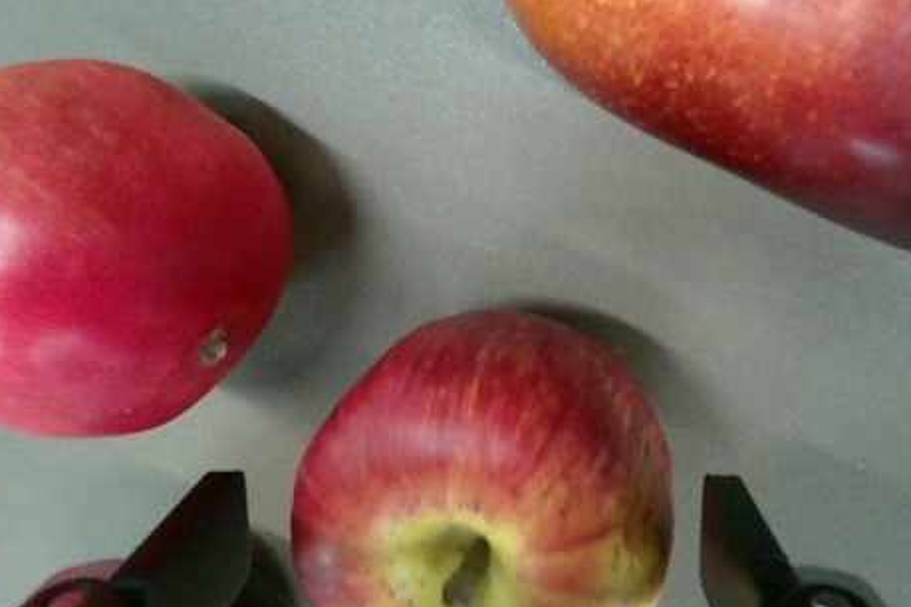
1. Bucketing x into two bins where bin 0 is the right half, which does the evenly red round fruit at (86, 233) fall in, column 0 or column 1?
Column 1
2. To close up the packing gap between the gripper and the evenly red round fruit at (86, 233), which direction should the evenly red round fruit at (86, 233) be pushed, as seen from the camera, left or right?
Right
